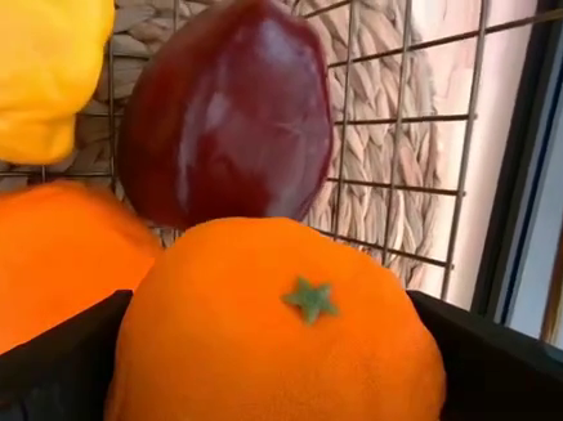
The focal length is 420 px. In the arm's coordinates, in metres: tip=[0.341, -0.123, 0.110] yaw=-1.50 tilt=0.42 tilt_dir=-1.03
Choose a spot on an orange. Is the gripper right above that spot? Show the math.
Orange: pixel (268, 341)
Spot straight below the gripper: (273, 305)
Error right in the image ≈ -0.018 m
Error up in the image ≈ 0.006 m (measured in the arm's xy plane; from this camera angle, the point appears below the landing spot)
Image right, in the arm's axes = (cos(yaw), sin(yaw)) = (cos(-1.50), sin(-1.50)) = (0.071, -0.997)
Image up, in the arm's axes = (-sin(yaw), cos(yaw)) = (0.997, 0.071)
Move = error right × image right + error up × image up = -0.018 × (0.071, -0.997) + 0.006 × (0.997, 0.071) = (0.005, 0.018) m
New position = tip + move = (0.341, -0.123) + (0.005, 0.018) = (0.346, -0.105) m
Length of the move = √(0.005² + 0.018²) = 0.019 m
Lined up (within 0.02 m)? 0.019 < 0.02, so yes
